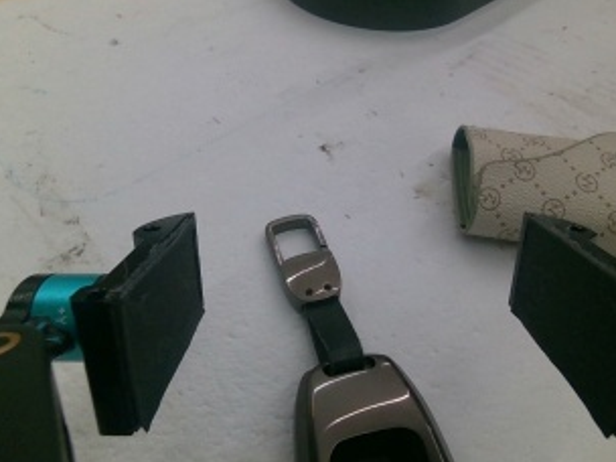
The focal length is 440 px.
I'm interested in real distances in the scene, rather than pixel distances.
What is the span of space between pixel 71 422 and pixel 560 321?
0.134 metres

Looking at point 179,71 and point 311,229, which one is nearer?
point 311,229

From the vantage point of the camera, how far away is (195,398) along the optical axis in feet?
0.451

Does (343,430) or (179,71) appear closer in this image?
(343,430)

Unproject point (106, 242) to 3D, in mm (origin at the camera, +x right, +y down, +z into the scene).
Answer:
(-79, 4, 174)

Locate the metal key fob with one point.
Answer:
(335, 365)

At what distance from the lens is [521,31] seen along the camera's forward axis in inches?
12.06

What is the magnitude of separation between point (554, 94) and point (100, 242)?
0.843 ft

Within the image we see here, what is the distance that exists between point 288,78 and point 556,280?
0.202 m

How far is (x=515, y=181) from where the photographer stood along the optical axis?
0.541ft

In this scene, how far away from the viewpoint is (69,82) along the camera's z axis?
0.792 feet

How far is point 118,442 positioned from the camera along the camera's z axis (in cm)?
12.9

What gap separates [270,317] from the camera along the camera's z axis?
0.513 feet

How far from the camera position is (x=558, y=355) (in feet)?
0.282

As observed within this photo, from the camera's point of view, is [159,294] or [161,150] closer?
[159,294]

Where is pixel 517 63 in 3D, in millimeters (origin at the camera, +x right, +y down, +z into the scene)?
(134, -106, 276)

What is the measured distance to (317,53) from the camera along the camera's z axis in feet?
0.894
